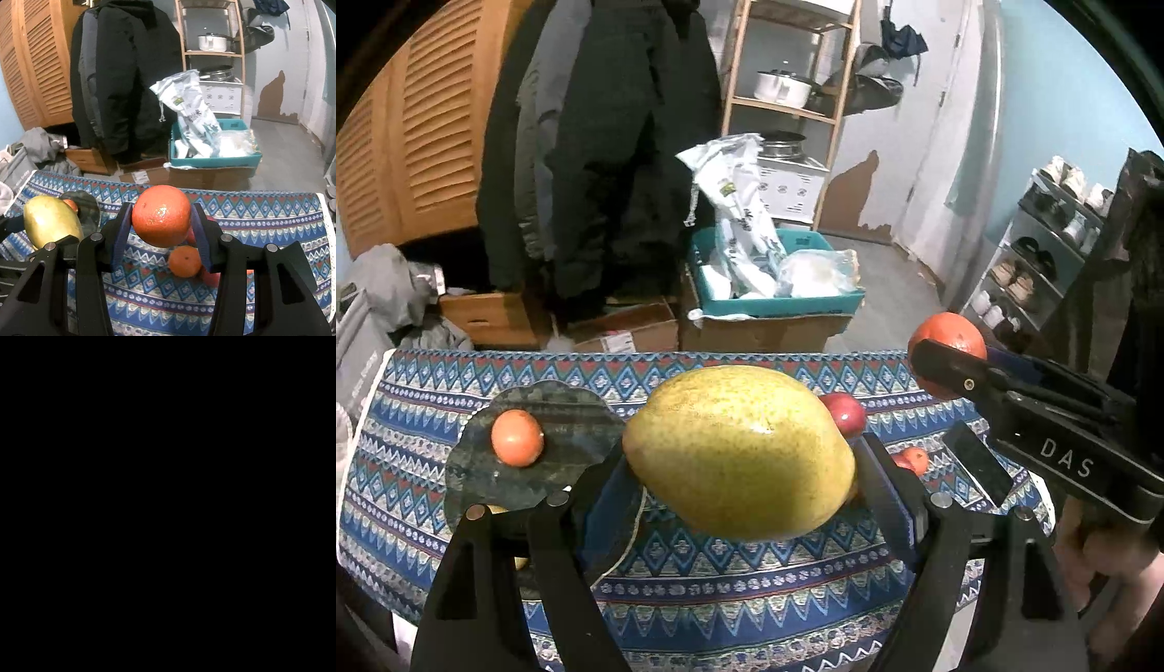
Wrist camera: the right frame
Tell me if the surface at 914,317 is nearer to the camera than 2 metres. Yes.
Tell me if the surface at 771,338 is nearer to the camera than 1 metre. Yes.
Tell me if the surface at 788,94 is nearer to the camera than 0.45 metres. No.
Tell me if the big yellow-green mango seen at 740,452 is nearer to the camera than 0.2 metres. Yes.
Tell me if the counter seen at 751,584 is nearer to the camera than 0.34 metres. Yes.
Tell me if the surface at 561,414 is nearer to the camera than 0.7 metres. Yes.
